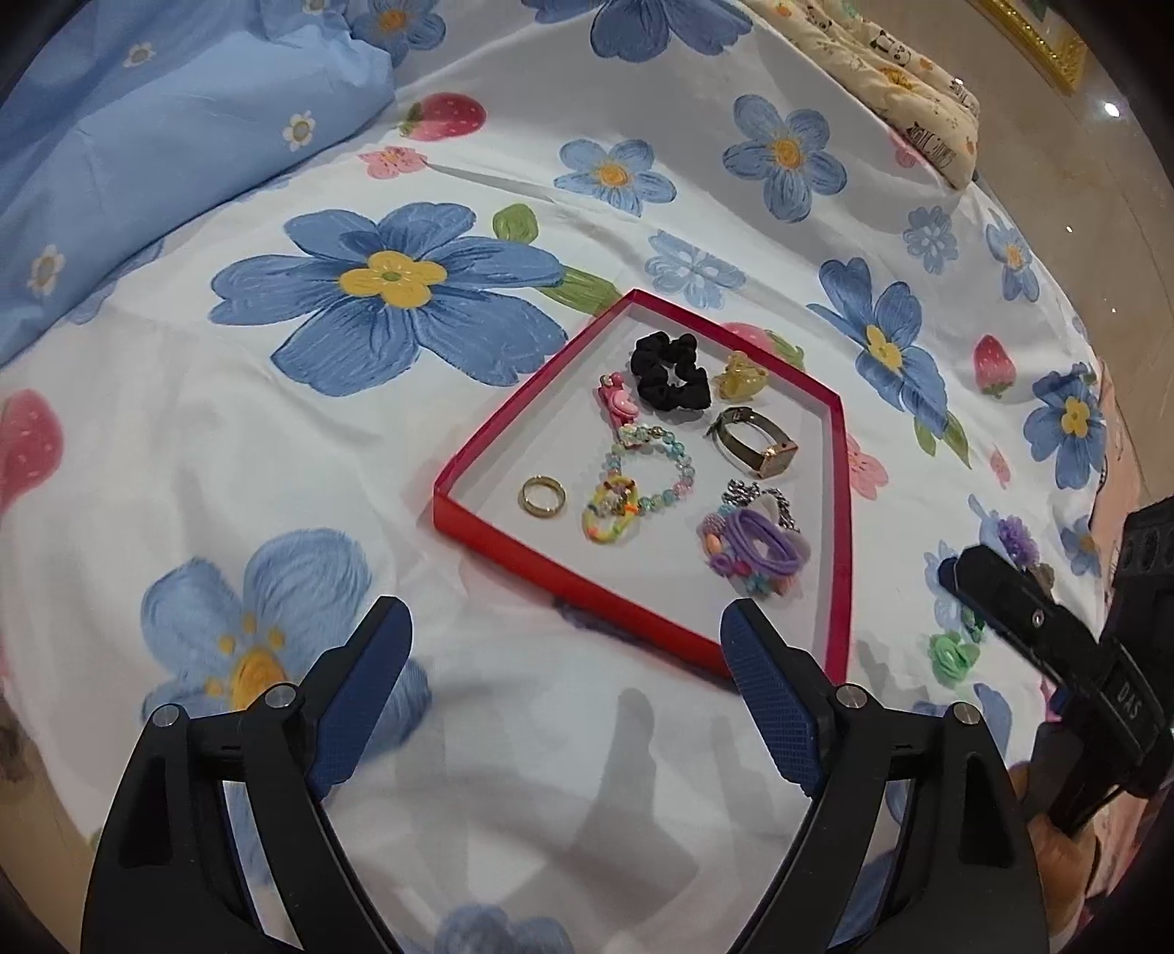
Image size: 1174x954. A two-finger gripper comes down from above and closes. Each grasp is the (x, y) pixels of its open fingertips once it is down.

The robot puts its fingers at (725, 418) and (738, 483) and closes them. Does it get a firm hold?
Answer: No

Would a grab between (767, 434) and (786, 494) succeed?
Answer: Yes

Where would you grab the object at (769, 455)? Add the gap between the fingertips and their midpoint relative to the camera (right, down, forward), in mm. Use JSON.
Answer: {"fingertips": [[759, 441], [769, 479]], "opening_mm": 36, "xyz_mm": [133, -16, 284]}

